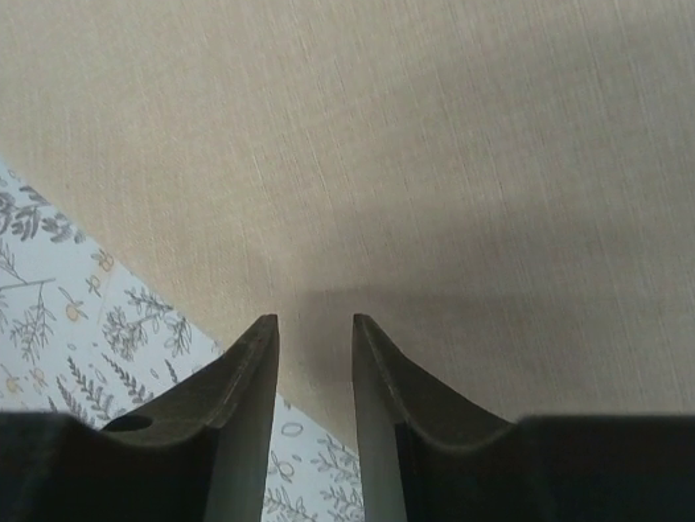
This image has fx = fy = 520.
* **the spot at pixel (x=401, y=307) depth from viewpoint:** 16.1 cm.
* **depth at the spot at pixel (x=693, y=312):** 12.6 cm.
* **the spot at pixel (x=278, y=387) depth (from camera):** 19.2 cm.
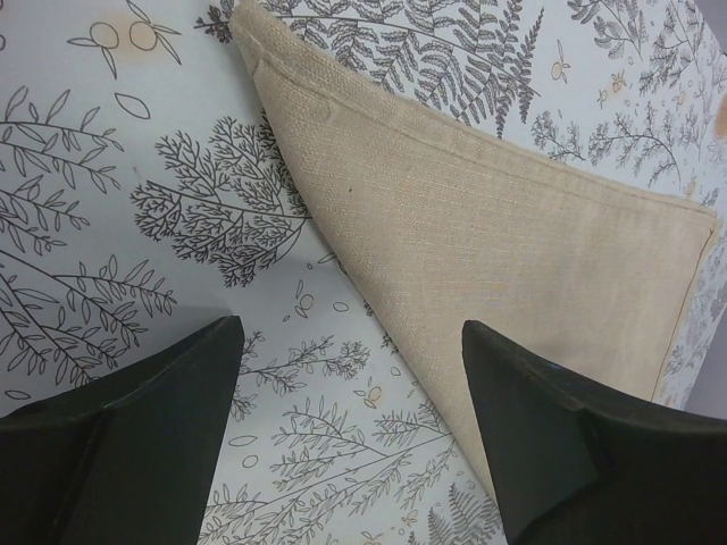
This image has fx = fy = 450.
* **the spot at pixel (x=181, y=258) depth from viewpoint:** 13.5 cm.
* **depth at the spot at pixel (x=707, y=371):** 58.1 cm.
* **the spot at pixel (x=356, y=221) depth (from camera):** 16.2 cm.
